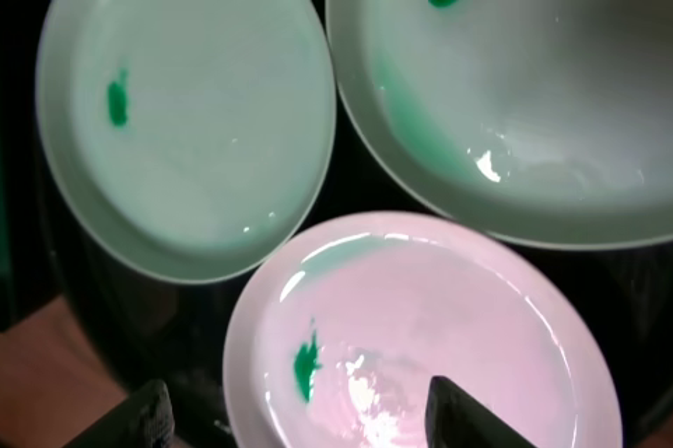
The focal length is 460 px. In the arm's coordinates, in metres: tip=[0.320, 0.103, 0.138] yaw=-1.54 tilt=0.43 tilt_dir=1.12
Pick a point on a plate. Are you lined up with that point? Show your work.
Plate: pixel (392, 301)
Going straight down, the gripper lands at: (398, 264)
Error right in the image ≈ -0.003 m
Error up in the image ≈ -0.020 m
Image right, in the arm's axes = (cos(yaw), sin(yaw)) = (cos(-1.54), sin(-1.54)) = (0.031, -1.000)
Image up, in the arm's axes = (-sin(yaw), cos(yaw)) = (1.000, 0.031)
Move = error right * image right + error up * image up = -0.003 * (0.031, -1.000) + (-0.020) * (1.000, 0.031) = (-0.020, 0.002) m
Target = tip + move = (0.320, 0.103) + (-0.020, 0.002) = (0.300, 0.105) m
Distance to move = sqrt((-0.020)^2 + 0.002^2) = 0.02010 m
Lined up (within 0.02 m)? 0.02010 >= 0.02, so no
